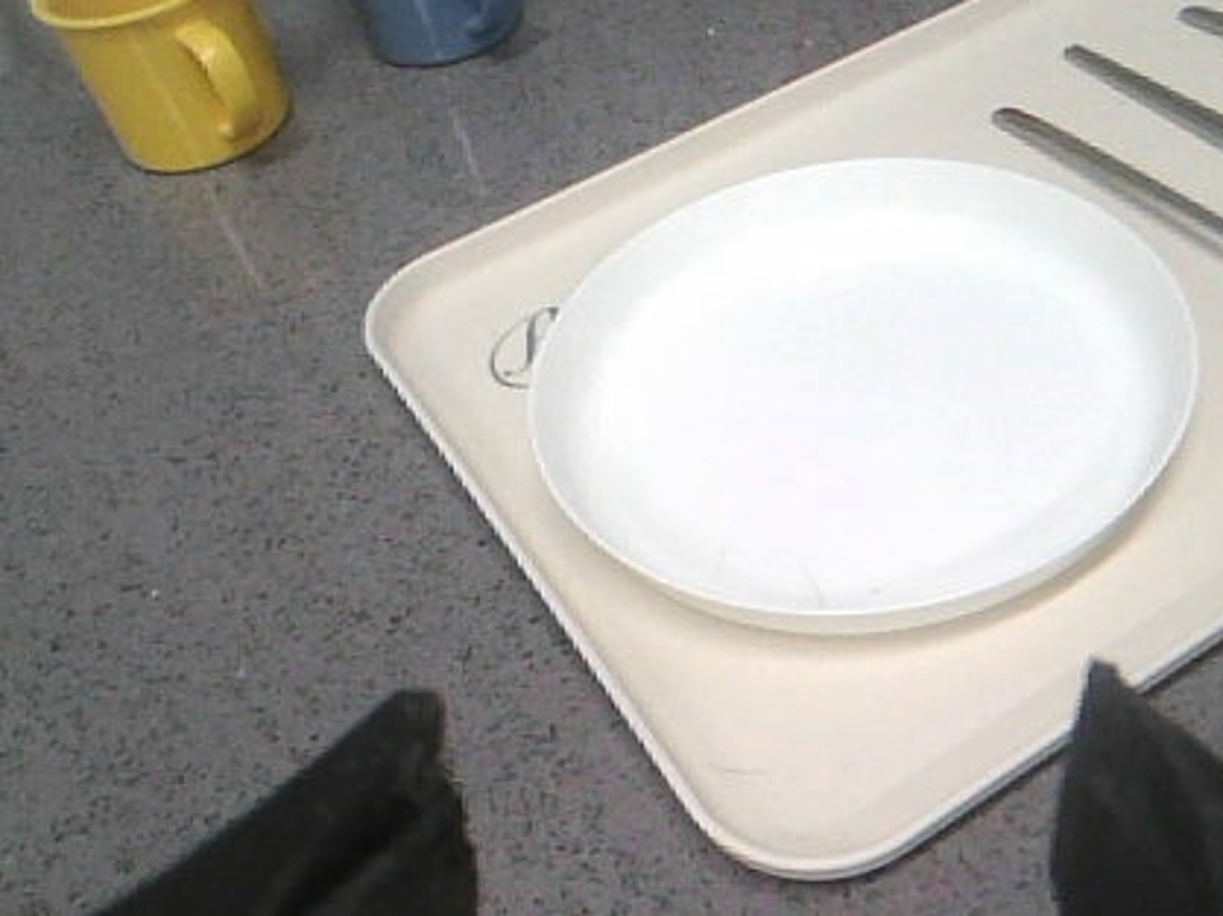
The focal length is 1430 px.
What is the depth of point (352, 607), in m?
0.385
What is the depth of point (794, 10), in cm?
57.4
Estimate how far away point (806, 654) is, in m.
0.351
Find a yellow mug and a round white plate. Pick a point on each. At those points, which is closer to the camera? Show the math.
Yellow mug: at (150, 13), depth ~ 49.9 cm
Round white plate: at (861, 393), depth ~ 41.0 cm
Compare the depths: 41.0 < 49.9
Answer: round white plate
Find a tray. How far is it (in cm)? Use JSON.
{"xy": [820, 753], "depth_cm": 33.1}
